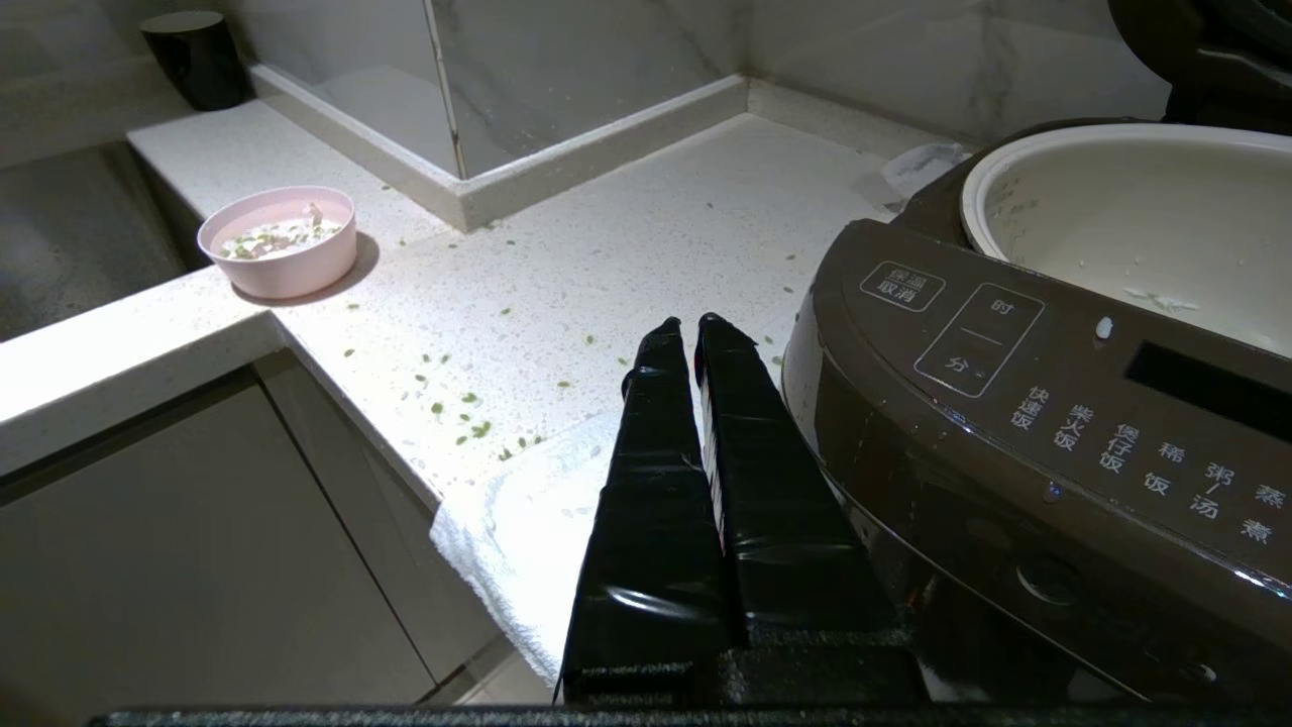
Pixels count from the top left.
[request] Of two statements, 'the small pale pink round bowl near (289, 276) is left of the centre' and 'the small pale pink round bowl near (289, 276) is right of the centre', which is false, the first or the second?
[reply] the second
[request] Taking x to grow rightward, would the offset dx = x_centre - x_object for the small pale pink round bowl near (289, 276) be negative or positive?
[reply] positive
